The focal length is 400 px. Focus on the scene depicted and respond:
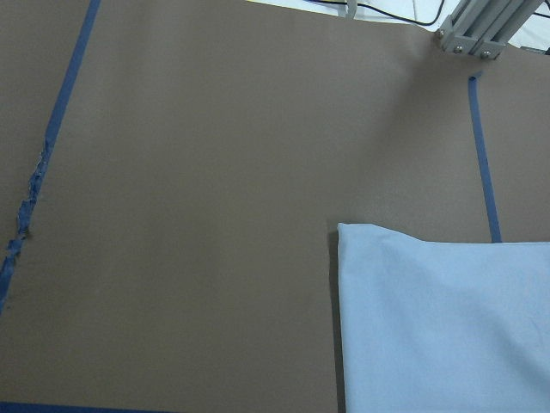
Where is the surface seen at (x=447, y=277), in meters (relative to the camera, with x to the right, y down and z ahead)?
(0.146, 0.058, 0.340)

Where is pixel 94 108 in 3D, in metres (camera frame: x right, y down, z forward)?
(-0.159, -0.088, 0.353)

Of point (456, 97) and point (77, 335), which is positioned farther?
point (456, 97)

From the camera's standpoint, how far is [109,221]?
0.316 m

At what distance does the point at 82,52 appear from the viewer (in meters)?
0.374

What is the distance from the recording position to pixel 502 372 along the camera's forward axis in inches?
12.34

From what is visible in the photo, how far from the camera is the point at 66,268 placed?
297 mm

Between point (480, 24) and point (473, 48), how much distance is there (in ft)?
0.106

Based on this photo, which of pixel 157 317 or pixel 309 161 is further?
pixel 309 161

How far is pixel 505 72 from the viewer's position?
0.450 metres

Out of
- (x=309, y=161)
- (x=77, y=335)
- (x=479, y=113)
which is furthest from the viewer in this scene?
(x=479, y=113)

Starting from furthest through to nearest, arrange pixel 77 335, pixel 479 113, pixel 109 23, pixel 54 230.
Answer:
pixel 479 113
pixel 109 23
pixel 54 230
pixel 77 335

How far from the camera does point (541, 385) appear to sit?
12.36 inches

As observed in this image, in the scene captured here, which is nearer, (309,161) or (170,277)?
(170,277)

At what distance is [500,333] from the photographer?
0.327m

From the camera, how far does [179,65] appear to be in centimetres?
38.4

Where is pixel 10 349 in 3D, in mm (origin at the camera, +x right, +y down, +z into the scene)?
(-180, 96, 271)

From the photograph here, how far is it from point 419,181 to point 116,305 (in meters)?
0.282

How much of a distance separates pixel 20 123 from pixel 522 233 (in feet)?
1.499

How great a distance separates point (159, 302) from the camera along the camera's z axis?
29.8cm

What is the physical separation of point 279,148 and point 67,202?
0.600ft

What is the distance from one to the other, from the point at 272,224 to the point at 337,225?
0.184 ft

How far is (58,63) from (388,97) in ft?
1.041
